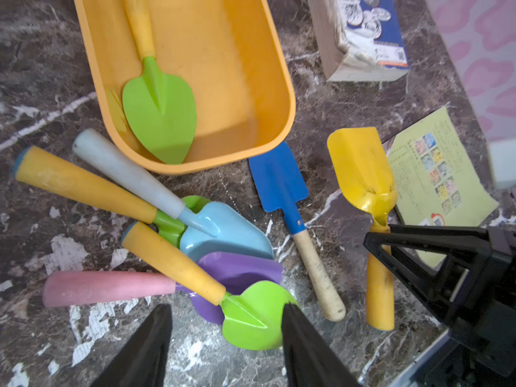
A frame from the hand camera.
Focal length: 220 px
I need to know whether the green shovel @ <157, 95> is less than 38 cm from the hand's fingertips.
Yes.

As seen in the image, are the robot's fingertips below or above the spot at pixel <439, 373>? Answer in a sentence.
The robot's fingertips appear above the spot at pixel <439, 373> in the image.

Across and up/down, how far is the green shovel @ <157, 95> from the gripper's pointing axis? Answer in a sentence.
In gripper coordinates, pointing the fingers straight at the green shovel @ <157, 95> calls for a shift of 7 cm to the left and 7 cm up.

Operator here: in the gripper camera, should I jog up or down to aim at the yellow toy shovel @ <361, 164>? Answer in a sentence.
In this camera frame, the fingers aim at the yellow toy shovel @ <361, 164> once they move up.

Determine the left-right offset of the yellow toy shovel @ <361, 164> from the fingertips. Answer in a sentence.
To line the gripper up with the yellow toy shovel @ <361, 164>, it needs to move 14 cm to the right.

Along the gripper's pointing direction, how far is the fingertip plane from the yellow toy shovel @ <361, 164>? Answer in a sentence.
Depth-wise, along the approach, the yellow toy shovel @ <361, 164> lies in front of the fingers by 14 cm.

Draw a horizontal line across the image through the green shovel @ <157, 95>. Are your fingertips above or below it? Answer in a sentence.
The fingertips appear below the green shovel @ <157, 95> in the image.

